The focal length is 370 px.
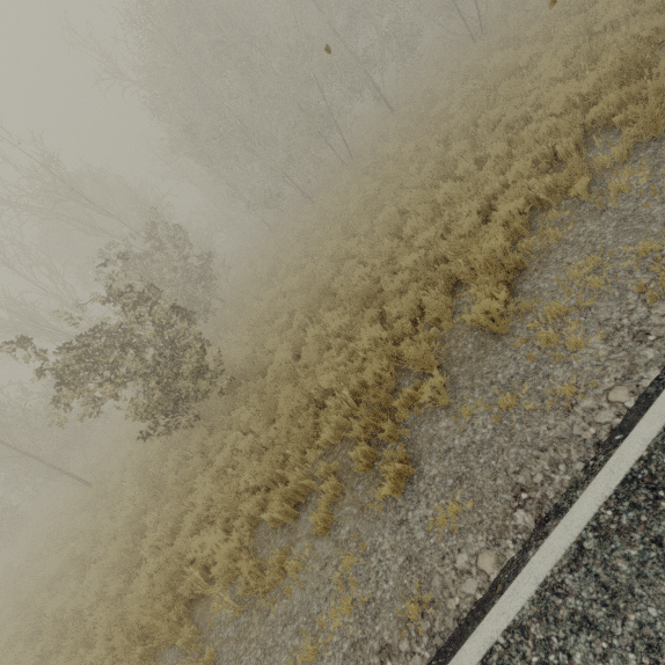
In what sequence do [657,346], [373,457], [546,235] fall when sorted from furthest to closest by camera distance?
[546,235]
[373,457]
[657,346]

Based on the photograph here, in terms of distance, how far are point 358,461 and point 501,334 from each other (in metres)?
2.65

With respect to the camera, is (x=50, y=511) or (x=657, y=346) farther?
(x=50, y=511)

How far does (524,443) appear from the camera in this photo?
3794 mm

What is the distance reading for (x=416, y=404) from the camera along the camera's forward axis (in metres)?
5.22

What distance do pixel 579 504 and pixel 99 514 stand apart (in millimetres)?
13853

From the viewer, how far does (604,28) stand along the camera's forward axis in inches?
350

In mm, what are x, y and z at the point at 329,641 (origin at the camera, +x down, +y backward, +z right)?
(3325, -3898, -25)

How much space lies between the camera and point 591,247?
16.0ft

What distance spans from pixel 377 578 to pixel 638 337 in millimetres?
3719

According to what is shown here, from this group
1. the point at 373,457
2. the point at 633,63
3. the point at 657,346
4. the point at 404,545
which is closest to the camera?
the point at 657,346

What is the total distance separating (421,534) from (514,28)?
59.2 ft

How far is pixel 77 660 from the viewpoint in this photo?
699 centimetres

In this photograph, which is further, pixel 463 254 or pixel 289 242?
pixel 289 242

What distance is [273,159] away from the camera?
782 inches

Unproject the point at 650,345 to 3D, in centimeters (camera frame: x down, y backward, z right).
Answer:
(13, -351, 309)

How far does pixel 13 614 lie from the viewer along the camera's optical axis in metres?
11.7

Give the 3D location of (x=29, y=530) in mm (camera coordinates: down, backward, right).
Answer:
(9575, -18066, -14623)

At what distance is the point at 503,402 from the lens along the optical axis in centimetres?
418

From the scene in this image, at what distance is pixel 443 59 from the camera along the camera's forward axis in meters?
20.2

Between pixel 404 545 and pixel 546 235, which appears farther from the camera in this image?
pixel 546 235

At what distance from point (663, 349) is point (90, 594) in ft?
37.0
